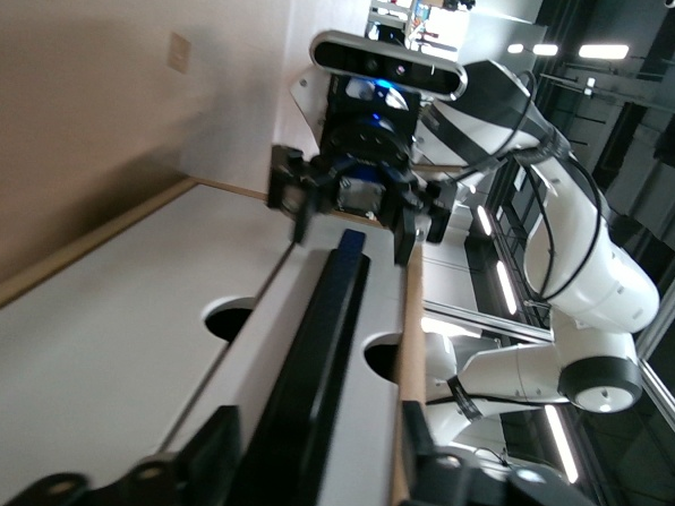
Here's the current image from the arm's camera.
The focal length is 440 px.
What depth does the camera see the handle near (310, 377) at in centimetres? 16.3 centimeters.
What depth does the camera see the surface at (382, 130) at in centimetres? 30.7 centimeters.
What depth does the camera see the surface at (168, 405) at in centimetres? 17.1 centimeters.
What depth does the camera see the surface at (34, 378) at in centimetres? 17.2 centimeters.
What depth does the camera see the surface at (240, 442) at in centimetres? 16.1 centimeters.
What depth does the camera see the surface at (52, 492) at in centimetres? 10.3 centimeters.
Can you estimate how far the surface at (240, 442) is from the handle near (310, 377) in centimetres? 3.5 centimeters.
